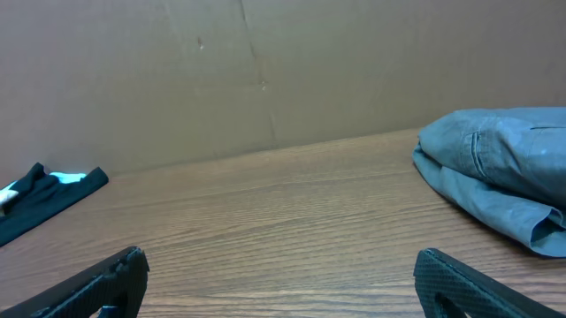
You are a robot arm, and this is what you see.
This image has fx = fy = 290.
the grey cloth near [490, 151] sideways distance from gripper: 23 centimetres to the right.
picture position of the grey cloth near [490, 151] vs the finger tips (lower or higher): Higher.
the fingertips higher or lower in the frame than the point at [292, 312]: Higher.
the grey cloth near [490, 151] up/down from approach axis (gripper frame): 5 centimetres down.
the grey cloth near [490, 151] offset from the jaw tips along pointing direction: 22 centimetres.
